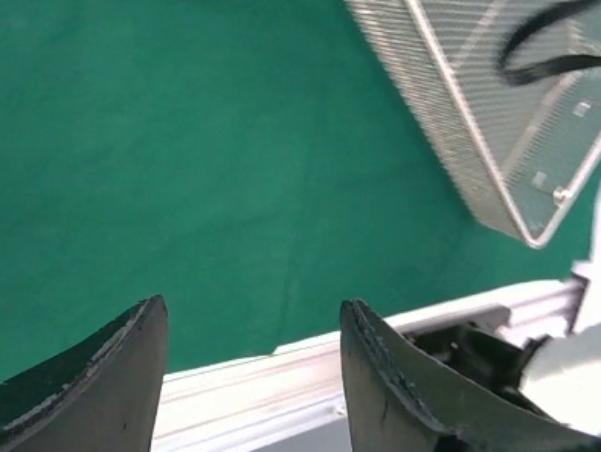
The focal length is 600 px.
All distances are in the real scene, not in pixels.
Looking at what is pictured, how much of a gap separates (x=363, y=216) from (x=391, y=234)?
0.045 m

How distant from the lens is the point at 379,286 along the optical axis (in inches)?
21.77

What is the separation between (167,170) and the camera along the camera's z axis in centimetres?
37.2

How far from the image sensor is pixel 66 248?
343 mm

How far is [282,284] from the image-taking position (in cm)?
46.8

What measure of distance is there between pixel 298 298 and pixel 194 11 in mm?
236

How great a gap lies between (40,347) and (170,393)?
0.112 metres

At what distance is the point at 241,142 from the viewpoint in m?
0.402

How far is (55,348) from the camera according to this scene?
0.358m

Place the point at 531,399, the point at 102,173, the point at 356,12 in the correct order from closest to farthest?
the point at 102,173 < the point at 356,12 < the point at 531,399

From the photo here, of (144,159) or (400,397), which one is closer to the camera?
(400,397)

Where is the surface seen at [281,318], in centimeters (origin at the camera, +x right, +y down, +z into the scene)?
(-1.6, 7.4, 48.0)

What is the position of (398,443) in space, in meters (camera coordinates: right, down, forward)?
(0.014, 0.030, 0.083)

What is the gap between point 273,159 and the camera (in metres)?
0.424

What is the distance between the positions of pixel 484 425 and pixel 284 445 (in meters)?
0.498

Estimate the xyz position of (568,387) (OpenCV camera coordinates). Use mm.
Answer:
(217, 131, 490)

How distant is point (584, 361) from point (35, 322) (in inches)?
14.95

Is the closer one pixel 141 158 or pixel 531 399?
pixel 141 158

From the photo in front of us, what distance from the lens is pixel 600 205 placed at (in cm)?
85.2

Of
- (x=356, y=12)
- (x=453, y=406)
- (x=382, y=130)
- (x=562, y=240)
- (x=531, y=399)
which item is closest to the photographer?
(x=453, y=406)

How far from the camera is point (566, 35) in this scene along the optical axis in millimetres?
606

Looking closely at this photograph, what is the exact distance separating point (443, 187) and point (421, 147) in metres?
0.058
